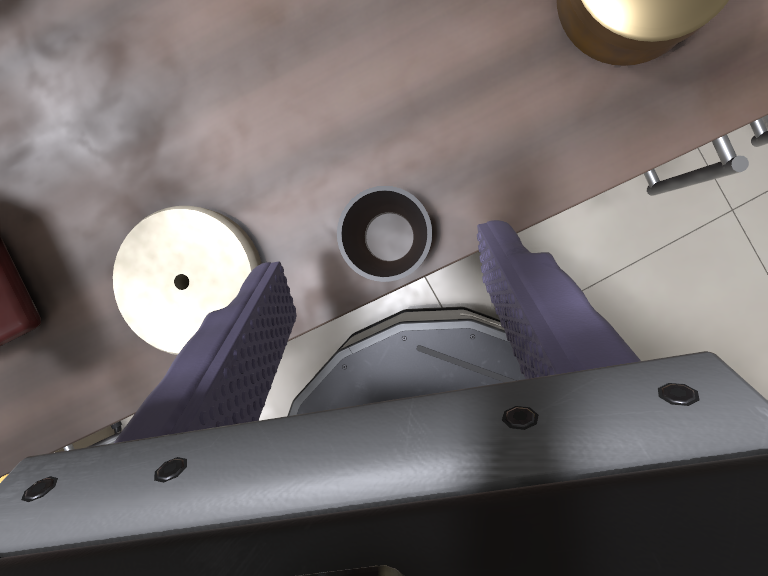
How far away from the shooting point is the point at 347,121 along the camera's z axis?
249 millimetres

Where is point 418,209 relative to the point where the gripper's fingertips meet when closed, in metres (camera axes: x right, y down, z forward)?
(0.015, -0.028, 0.031)

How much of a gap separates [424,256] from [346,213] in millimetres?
39

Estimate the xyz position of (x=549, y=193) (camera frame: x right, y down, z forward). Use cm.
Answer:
(8.1, -4.6, 24.3)

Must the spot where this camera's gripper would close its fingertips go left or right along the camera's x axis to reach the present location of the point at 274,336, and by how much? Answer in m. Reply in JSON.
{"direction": "left", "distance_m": 0.035}

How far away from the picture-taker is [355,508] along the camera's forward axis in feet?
0.20

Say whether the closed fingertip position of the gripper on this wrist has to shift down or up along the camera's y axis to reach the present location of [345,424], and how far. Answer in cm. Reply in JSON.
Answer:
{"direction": "down", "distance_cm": 2.6}

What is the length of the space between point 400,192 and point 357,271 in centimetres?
3.9

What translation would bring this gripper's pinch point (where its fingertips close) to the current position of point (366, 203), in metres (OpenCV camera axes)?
(-0.008, -0.032, 0.039)

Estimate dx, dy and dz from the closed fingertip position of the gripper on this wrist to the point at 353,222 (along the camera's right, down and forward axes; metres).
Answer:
(-0.014, -0.024, 0.042)

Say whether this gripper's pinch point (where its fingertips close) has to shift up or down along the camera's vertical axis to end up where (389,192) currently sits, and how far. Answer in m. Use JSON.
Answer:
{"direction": "up", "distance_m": 0.036}

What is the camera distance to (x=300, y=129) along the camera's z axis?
251mm

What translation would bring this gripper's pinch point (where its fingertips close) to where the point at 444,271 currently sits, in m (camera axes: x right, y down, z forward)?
(0.128, -0.029, 0.858)

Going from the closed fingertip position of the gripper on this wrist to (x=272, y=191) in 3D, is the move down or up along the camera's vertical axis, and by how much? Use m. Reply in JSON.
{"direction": "up", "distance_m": 0.044}

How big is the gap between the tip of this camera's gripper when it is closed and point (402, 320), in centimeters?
65.9

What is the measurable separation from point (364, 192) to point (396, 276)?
39 millimetres

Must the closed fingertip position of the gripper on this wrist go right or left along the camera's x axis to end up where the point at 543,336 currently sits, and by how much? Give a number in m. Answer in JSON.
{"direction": "right", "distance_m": 0.034}

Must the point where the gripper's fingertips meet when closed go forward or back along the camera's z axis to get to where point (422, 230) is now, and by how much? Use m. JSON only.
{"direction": "forward", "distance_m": 0.037}

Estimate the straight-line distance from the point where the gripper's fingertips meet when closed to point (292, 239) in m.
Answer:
0.09

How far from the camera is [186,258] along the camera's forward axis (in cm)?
24.4
